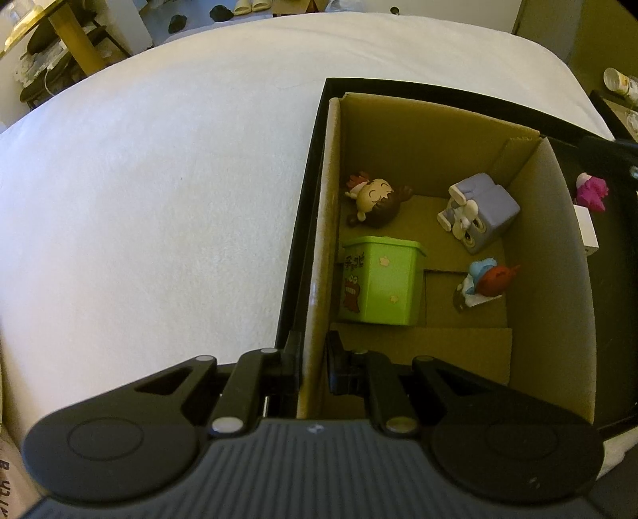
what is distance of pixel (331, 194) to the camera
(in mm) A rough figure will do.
138

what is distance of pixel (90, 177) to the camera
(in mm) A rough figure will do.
303

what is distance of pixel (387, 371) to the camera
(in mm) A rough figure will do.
86

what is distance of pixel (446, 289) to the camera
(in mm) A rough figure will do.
207

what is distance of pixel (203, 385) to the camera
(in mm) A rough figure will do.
77

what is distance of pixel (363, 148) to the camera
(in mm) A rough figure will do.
198

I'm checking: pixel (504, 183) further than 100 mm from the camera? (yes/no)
yes

